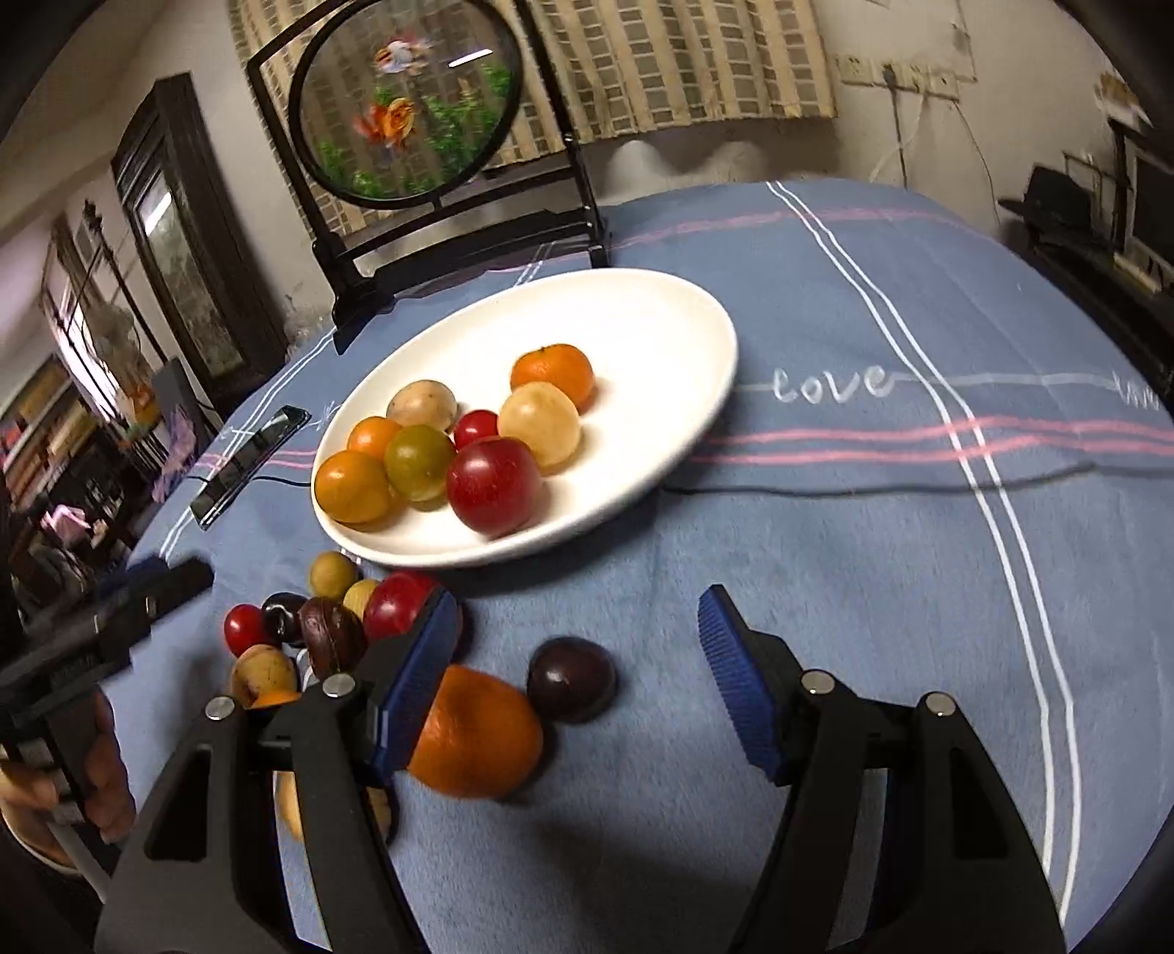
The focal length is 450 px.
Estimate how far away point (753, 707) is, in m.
0.076
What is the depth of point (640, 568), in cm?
16.8
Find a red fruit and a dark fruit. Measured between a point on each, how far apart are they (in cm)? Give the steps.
Red fruit: at (495, 481), depth ≈ 17.1 cm
Dark fruit: at (572, 674), depth ≈ 12.4 cm
Difference in the image plane ≈ 6.4 cm
Depth difference = 17.1 − 12.4 = 4.7 cm
Total distance = √(difference in the image plane² + depth difference²) = √(6.4² + 4.7²) = 7.9 cm
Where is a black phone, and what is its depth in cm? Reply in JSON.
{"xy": [221, 488], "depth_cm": 33.1}
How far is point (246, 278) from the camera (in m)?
1.121
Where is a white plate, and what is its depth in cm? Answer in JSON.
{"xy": [658, 339], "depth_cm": 25.9}
